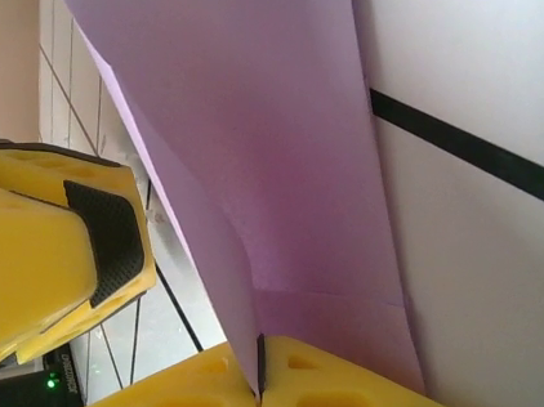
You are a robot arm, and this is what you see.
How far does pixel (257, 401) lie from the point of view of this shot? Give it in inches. 2.7 inches
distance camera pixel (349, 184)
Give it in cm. 9.2 centimetres
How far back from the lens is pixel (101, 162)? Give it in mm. 138 millimetres
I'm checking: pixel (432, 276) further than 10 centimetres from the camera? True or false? false
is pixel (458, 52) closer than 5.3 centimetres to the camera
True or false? false
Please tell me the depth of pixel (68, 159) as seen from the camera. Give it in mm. 136 millimetres
